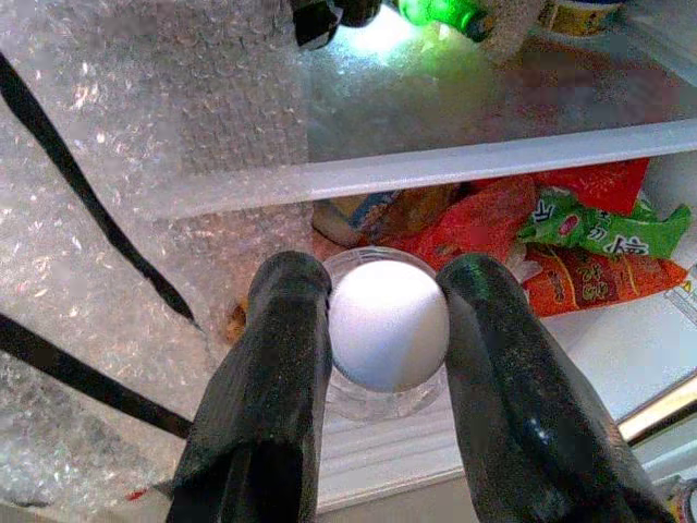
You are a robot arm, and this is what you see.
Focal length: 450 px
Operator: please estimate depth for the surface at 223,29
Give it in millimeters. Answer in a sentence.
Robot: The estimated depth of the surface at 223,29 from the camera is 193 millimeters.
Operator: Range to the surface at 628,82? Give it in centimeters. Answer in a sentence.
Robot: The estimated depth of the surface at 628,82 from the camera is 48 centimeters.
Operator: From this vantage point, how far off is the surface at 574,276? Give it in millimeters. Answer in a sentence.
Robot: From where the picture was taken, the surface at 574,276 is about 508 millimeters away.
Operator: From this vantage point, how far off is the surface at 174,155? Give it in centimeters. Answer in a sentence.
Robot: The distance between the lens and the surface at 174,155 is 22 centimeters.
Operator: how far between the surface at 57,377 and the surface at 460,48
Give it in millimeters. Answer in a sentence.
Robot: The straight-line distance between the surface at 57,377 and the surface at 460,48 is 504 millimeters.
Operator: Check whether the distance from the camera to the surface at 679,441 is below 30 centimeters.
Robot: No.
